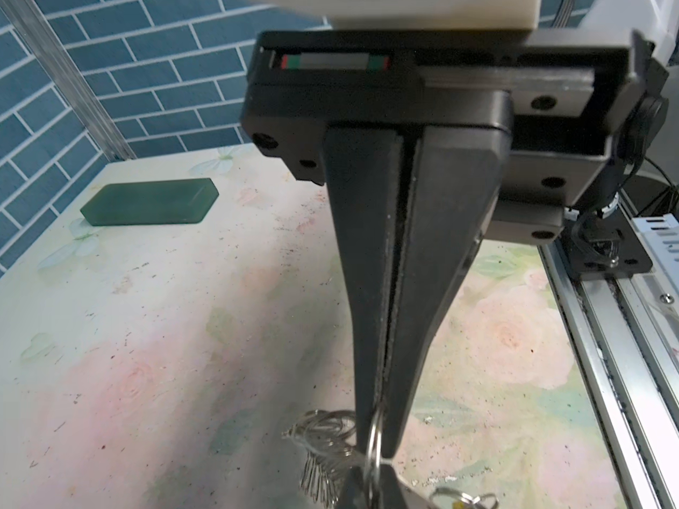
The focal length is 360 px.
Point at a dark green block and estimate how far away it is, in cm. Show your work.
Position in the image: (172, 200)
Edge pixels: (81, 208), (215, 199)
Size in the image = √((215 - 81)² + (208 - 199)²) = 134 px
Actual size ≈ 20.6 cm
Depth = focal length · actual size / size in the image = 360 · 20.6 / 134 = 55.3 cm
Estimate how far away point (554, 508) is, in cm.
23.3
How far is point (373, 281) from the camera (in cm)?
8.4
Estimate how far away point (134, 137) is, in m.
0.723
